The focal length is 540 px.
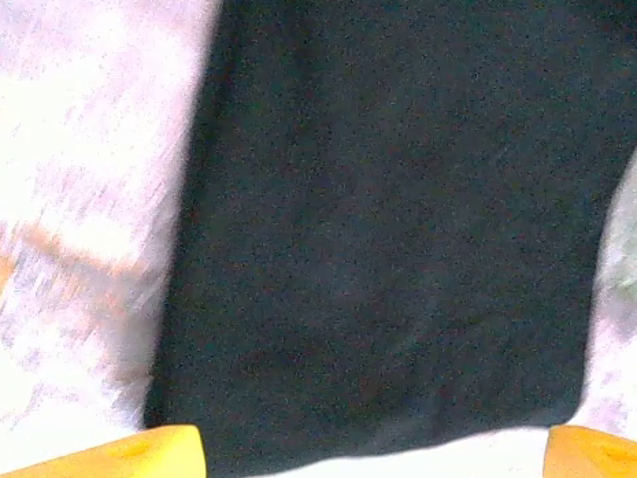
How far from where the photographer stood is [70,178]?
0.538 ft

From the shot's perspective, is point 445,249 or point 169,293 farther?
point 445,249

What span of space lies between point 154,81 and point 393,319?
13.5 centimetres

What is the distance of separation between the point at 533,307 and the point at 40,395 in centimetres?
24.0

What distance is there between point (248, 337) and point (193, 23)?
0.106m

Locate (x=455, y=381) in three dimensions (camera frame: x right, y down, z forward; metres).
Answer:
(0.068, 0.071, 0.261)

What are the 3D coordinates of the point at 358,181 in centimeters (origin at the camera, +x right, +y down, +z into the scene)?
(1.6, -2.2, 21.0)

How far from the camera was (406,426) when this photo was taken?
242mm

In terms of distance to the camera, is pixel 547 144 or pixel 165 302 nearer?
pixel 165 302

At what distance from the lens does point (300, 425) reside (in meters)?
0.212

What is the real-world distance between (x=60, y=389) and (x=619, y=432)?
44.2cm

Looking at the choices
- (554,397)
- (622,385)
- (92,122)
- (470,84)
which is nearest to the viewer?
(92,122)

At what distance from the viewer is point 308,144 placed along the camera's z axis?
19.6 cm

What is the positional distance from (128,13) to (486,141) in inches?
6.20

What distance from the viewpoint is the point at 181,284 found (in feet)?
0.588

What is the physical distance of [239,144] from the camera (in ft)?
0.606

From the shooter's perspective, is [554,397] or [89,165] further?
[554,397]

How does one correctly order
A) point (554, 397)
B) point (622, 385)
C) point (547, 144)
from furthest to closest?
point (622, 385) → point (554, 397) → point (547, 144)

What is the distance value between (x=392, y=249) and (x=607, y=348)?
0.258 metres

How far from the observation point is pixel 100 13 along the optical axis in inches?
6.27

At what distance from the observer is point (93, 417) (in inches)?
7.20

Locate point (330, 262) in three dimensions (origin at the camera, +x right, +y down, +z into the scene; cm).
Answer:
(0.5, 0.9, 20.8)

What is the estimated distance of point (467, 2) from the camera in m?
0.215
